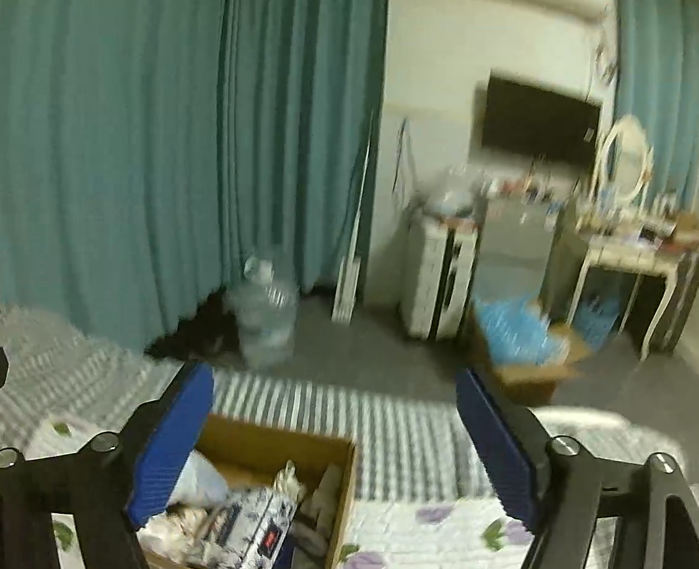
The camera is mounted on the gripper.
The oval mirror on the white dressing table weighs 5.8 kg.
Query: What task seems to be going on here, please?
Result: Picking or sorting items in a box
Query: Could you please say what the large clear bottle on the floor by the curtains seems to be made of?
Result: It seems to be made of clear plastic.
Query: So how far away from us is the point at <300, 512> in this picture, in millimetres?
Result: 386
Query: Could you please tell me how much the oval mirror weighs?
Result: The oval mirror weighs 5.8 kg.
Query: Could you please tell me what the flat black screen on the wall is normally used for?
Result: Watching programmes or videos
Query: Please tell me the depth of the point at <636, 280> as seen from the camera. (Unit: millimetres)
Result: 1968
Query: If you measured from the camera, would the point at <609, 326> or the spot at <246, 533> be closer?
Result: spot at <246, 533>
